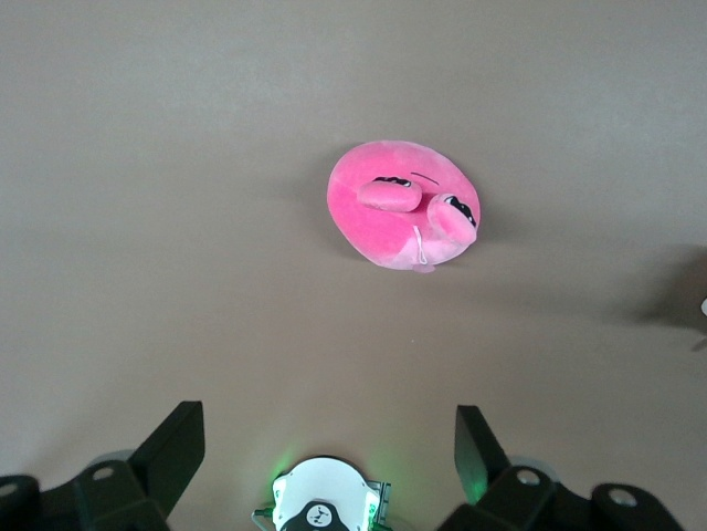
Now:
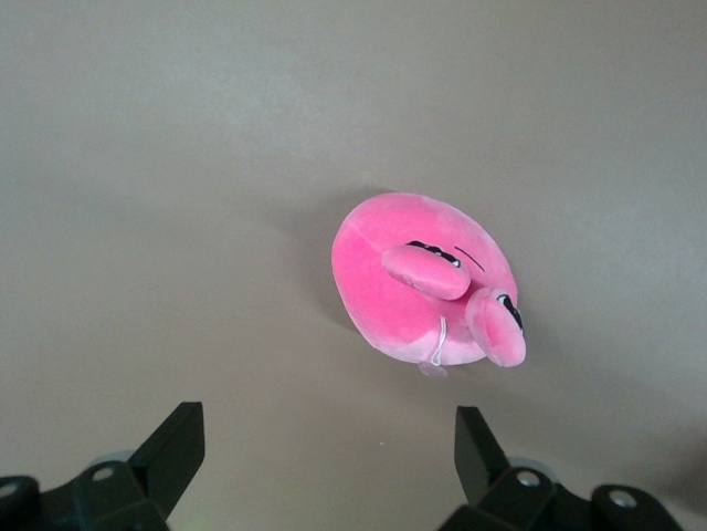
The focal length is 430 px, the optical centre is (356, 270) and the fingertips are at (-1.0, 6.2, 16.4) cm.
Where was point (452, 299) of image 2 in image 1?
[411, 210]
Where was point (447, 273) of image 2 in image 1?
[400, 193]
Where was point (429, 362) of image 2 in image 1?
[419, 263]
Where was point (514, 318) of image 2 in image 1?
[460, 210]
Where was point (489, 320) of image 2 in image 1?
[441, 216]
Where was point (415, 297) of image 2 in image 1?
[390, 217]
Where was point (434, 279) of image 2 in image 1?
[392, 199]
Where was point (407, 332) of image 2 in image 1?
[394, 244]
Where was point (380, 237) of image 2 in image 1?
[356, 181]
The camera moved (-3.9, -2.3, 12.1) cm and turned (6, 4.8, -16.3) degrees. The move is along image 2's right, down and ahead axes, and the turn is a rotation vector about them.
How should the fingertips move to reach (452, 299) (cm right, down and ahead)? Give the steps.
In image 1: (411, 210)
Lens distortion: small
Without the rotation = (411, 210) rotated by (-6, -4.8, 16.3) degrees = (383, 268)
Parallax in x = 383 − 452 = -69 px
Pixels from centre = 383 − 356 = 27 px
Depth = (focal length × move right − pixels from centre × move ahead) ÷ parallax = (430 × (-3.9) − 27 × 12.1) ÷ (-69) = (-1677 − 326.7) ÷ (-69) = -2003.7 ÷ (-69) = 29.0 cm
Right of the camera = (x − centre x) × depth ÷ focal length = (452 − 356) × 29.0 ÷ 430 = 6.5 cm
Down from the camera = (y − centre y) × depth ÷ focal length = (299 − 270) × 29.0 ÷ 430 = 2.0 cm
Offset = (right, down, depth) − fingertips = (6.5, 2.0, 29.0) − (-1.0, 6.2, 16.4) = (7.5, -4.2, 12.6) cm
Would the fingertips close on that exact spot? no
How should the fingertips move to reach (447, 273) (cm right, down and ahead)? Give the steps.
In image 1: (400, 193)
Lens distortion: small
Without the rotation = (400, 193) rotated by (-6, -4.8, 16.3) degrees = (377, 249)
Parallax in x = 377 − 447 = -70 px
Pixels from centre = 377 − 356 = 21 px
Depth = (focal length × move right − pixels from centre × move ahead) ÷ parallax = (430 × (-3.9) − 21 × 12.1) ÷ (-70) = (-1677 − 254.1) ÷ (-70) = -1931.1 ÷ (-70) = 27.6 cm
Right of the camera = (x − centre x) × depth ÷ focal length = (447 − 356) × 27.6 ÷ 430 = 5.8 cm
Down from the camera = (y − centre y) × depth ÷ focal length = (273 − 270) × 27.6 ÷ 430 = 0.2 cm
Offset = (right, down, depth) − fingertips = (5.8, 0.2, 27.6) − (-1.0, 6.2, 16.4) = (6.8, -6.0, 11.2) cm
Would the fingertips close on that exact spot? no
